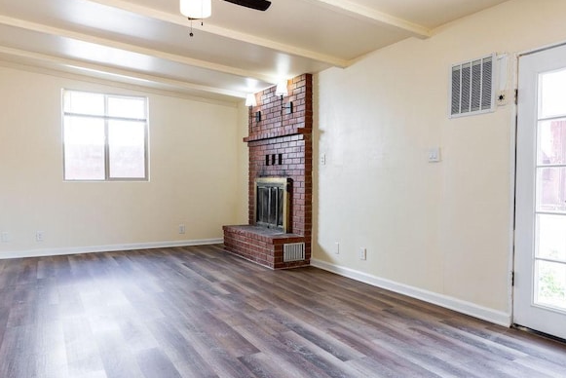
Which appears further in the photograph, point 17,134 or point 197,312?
point 17,134

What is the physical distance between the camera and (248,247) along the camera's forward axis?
5.49 meters

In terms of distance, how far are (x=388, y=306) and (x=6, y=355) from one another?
2880 millimetres

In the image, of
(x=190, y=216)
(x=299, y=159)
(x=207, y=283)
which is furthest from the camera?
(x=190, y=216)

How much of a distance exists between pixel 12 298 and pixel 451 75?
4.49 meters

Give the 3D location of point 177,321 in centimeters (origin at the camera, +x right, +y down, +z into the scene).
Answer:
(-83, 105, 304)

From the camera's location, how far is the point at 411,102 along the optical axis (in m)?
3.78

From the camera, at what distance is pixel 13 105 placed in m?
5.33

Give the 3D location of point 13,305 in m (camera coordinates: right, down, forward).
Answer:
(-2.36, 1.02, 3.39)

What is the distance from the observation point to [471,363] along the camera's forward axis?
2354 mm

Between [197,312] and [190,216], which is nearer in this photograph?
[197,312]

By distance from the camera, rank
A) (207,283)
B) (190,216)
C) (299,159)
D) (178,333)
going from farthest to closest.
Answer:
1. (190,216)
2. (299,159)
3. (207,283)
4. (178,333)

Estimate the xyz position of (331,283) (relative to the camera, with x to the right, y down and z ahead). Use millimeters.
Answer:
(546, 1052, 4283)

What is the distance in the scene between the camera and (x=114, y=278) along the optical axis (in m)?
4.36

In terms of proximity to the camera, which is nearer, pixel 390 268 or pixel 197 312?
pixel 197 312

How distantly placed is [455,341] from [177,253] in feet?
13.9

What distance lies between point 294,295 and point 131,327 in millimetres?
1533

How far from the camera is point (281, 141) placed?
223 inches

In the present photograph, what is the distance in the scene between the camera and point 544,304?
9.14ft

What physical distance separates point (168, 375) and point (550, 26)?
11.4 ft

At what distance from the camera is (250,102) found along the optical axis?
19.8 feet

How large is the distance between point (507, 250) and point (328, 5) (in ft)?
7.88

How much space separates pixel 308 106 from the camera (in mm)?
5162
